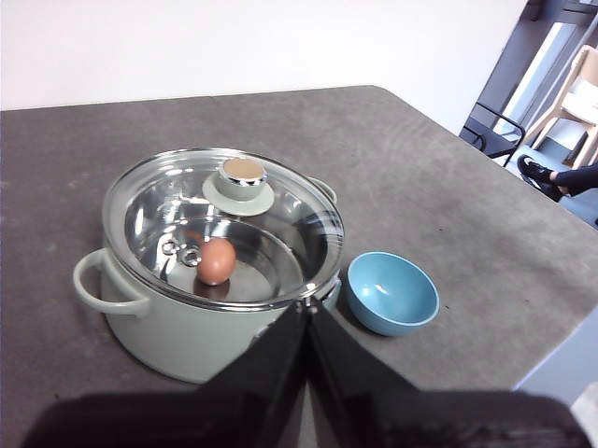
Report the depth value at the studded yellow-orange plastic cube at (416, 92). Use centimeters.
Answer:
not visible
How far away does the blue bowl sit from the point where this was shot in centimeters?
Answer:
56.5 cm
When you look at this picture and think about how far things are from the camera, which would you say is nearer, the lid at (225, 225) or the surface at (557, 243)?
Answer:
the lid at (225, 225)
Where in the image can you see a brown egg?
Answer:
(216, 260)
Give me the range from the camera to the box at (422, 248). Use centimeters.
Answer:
no box in view
